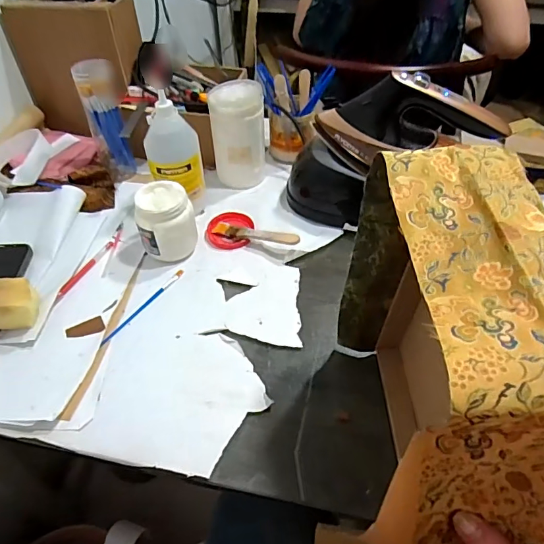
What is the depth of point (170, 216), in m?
0.580
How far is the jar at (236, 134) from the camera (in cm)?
71.8
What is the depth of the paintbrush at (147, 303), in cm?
58.2
